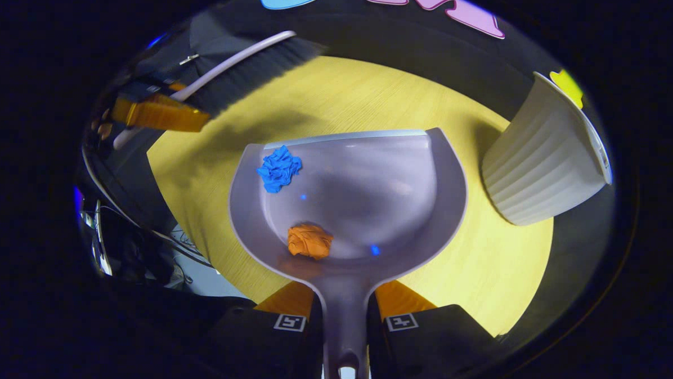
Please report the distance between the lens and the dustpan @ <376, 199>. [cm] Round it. 17 cm
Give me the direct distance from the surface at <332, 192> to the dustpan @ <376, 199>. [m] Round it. 0.04 m
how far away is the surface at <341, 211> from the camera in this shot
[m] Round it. 0.18 m
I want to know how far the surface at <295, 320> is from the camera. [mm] 64 mm
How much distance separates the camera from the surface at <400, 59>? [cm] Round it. 39 cm
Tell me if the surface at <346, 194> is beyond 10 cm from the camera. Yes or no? Yes
